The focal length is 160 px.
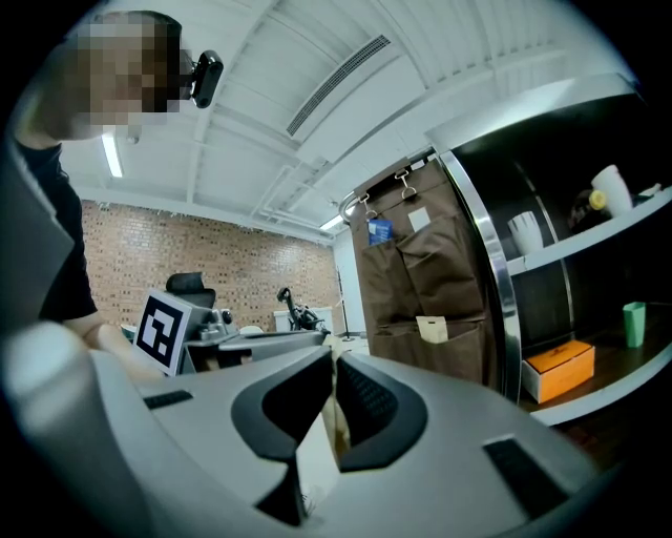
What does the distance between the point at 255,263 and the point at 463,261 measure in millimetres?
2958

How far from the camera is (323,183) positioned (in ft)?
8.010

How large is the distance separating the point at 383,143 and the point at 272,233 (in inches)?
99.47

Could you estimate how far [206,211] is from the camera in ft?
7.203

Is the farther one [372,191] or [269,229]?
[269,229]

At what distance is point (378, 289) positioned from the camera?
33.7cm

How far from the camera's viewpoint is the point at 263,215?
2842mm

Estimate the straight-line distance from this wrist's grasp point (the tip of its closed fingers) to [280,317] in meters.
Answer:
2.752

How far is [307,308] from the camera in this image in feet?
7.737

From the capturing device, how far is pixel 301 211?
3063mm

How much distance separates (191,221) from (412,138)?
3.640 meters

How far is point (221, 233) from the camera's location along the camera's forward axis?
2.343 metres

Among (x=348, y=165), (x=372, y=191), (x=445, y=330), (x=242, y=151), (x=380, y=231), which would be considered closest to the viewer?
(x=445, y=330)

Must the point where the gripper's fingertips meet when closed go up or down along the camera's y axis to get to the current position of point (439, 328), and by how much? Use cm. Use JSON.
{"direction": "down", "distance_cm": 4.6}

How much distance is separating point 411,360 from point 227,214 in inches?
126.73

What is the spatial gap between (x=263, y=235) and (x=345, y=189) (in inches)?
70.58

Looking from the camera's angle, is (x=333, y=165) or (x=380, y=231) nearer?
(x=380, y=231)

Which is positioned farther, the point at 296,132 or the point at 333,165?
the point at 333,165

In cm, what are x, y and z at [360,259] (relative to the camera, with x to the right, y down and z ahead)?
(6.6, -2.3, 41.3)

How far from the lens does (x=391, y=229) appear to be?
0.915 ft

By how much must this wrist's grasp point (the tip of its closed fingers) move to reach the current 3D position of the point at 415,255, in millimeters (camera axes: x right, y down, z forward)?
(145, -74, 151)

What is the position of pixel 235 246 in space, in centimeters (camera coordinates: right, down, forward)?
(-173.9, -37.1, 248.3)

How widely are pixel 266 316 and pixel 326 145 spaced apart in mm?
2730

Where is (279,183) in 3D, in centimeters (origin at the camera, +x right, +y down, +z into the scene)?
(-84.5, -127.9, 216.4)

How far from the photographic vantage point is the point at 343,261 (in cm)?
374.4

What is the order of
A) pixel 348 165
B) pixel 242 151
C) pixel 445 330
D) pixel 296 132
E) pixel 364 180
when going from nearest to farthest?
pixel 445 330
pixel 296 132
pixel 242 151
pixel 348 165
pixel 364 180

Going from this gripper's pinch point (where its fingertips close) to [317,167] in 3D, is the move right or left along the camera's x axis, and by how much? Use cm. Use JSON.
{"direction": "left", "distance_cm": 26.5}
